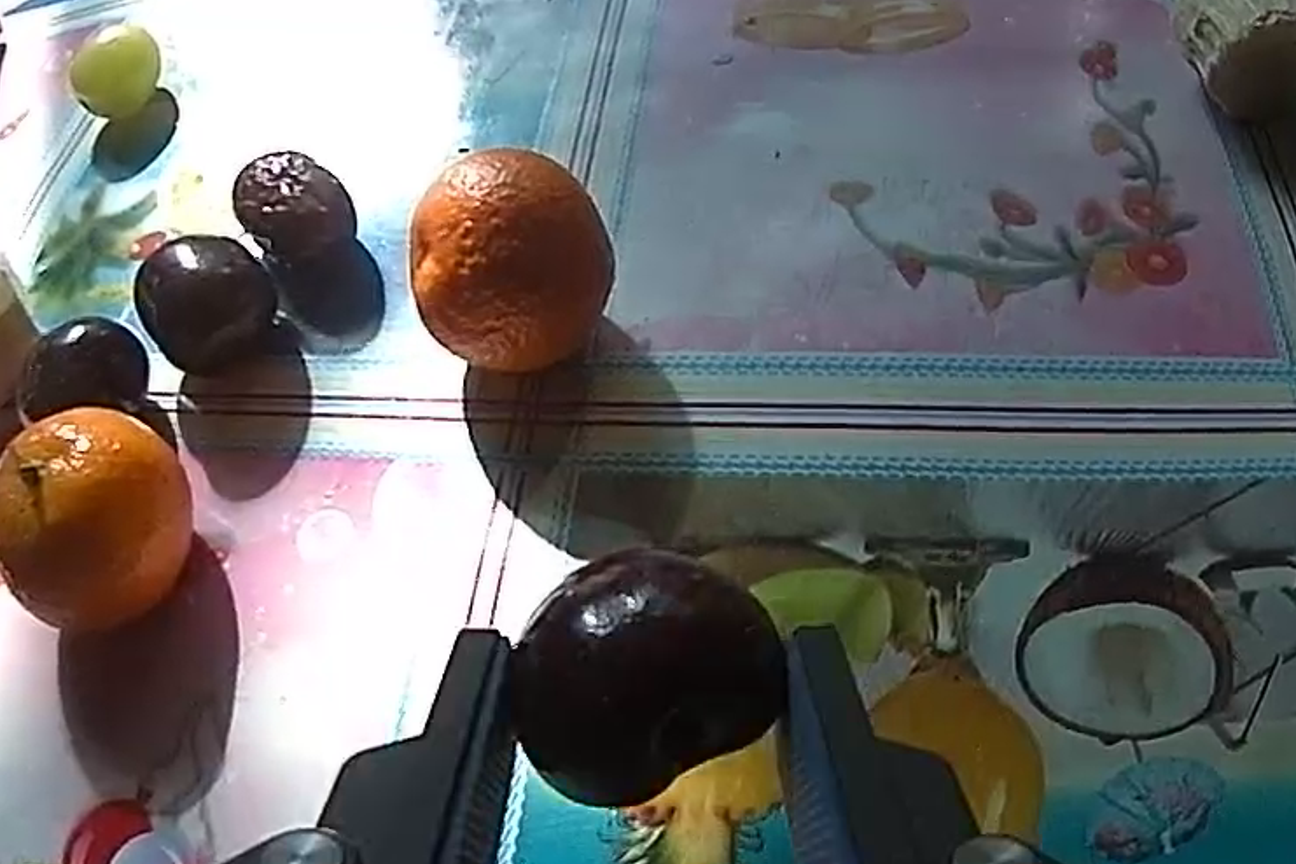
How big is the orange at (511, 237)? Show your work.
Actual span: about 3.6 cm
Opposite edges: (511, 149), (511, 373)
Apparent span = 373 - 149 = 224 px
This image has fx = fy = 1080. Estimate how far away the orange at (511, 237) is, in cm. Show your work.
Depth = focal length * actual span / apparent span = 1080 * 3.6 / 224 = 17.4 cm
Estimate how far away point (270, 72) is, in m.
0.254
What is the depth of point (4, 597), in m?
0.174
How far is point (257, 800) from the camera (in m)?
0.147
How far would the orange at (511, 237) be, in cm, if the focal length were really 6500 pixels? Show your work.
Depth = focal length * actual span / apparent span = 6500 * 3.6 / 224 = 104.5 cm
